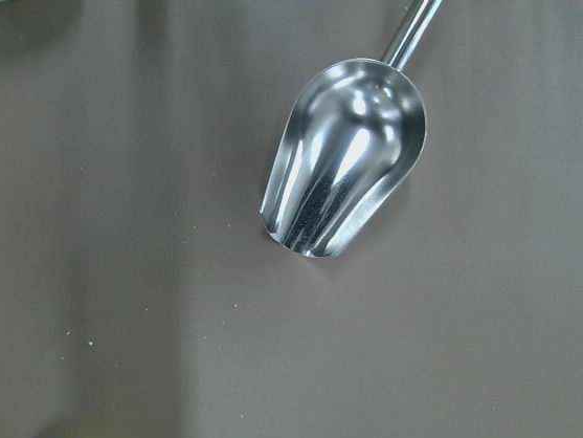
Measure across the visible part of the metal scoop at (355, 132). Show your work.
Actual size ~ 16.7 cm
Edges: (308, 255), (390, 42)
Apparent size = sqrt((390 - 308)**2 + (255 - 42)**2) = 228 px
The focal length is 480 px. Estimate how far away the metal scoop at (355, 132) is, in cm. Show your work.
Distance from the camera = focal length * actual size / apparent size = 480 * 16.7 / 228 = 35.2 cm
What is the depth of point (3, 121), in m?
0.39
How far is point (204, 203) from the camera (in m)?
0.39
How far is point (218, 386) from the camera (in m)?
0.39
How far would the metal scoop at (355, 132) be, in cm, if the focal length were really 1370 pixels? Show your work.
Distance from the camera = focal length * actual size / apparent size = 1370 * 16.7 / 228 = 100.3 cm
